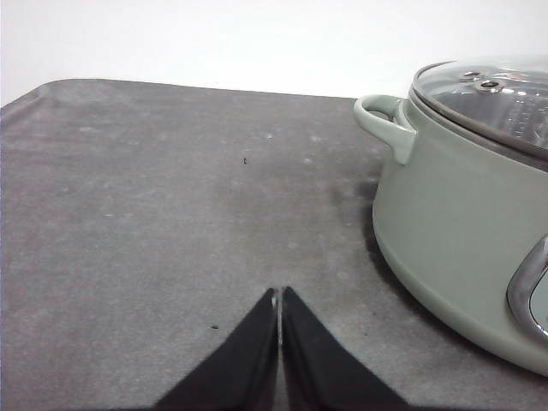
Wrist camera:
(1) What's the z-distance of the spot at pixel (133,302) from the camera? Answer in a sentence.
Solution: It's 10.6 inches away.
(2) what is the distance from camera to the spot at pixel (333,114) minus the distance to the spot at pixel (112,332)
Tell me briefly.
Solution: About 15.5 inches further away.
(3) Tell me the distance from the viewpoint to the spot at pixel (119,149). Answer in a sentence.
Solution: The spot at pixel (119,149) sits about 18.5 inches away.
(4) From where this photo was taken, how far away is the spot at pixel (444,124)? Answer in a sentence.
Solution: That's 8.8 inches.
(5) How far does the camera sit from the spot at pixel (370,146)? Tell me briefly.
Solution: Around 21.2 inches.
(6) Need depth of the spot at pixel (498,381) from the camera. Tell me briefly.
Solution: Somewhere near 9.4 inches.
